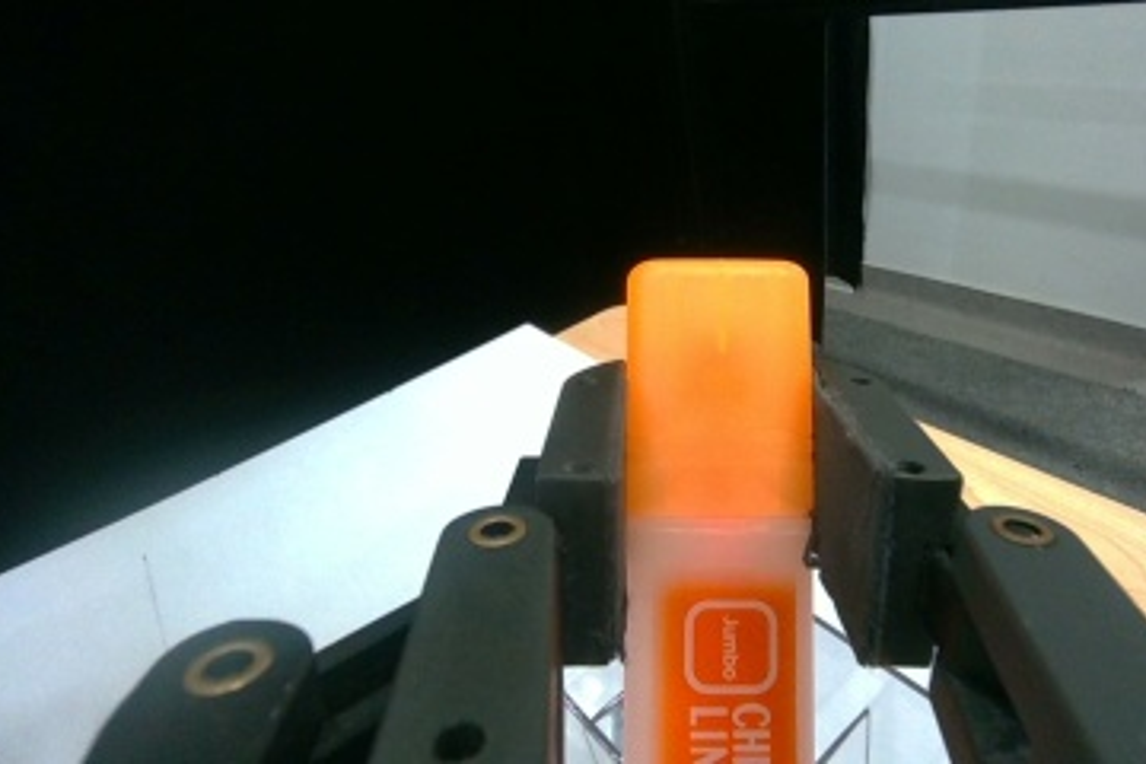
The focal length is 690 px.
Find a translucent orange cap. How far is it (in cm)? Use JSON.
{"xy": [717, 310], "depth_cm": 9.4}
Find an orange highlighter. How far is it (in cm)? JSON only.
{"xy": [717, 679], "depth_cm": 9.0}
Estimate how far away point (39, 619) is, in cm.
36.7
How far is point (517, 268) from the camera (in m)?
1.074
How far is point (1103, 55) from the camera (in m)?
1.257
